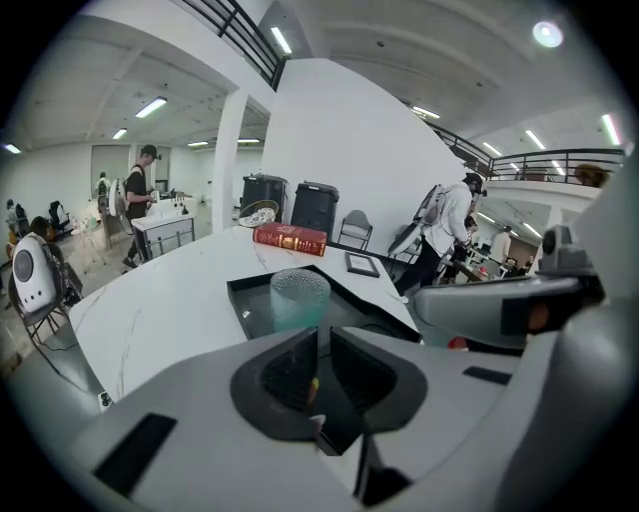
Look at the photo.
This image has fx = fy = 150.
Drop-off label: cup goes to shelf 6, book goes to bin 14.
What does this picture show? A robot gripper faces a white marbled table holding a tray, a cup and a book, in a large white room where people are working in the background.
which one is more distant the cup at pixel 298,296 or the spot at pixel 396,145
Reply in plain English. My answer is the spot at pixel 396,145.
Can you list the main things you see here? Gripper, table, tray, cup, book, small frame, chairs, black bins, people
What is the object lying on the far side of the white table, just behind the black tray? It is a thick red book with gold lettering.
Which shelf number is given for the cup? The cup goes to shelf 6.
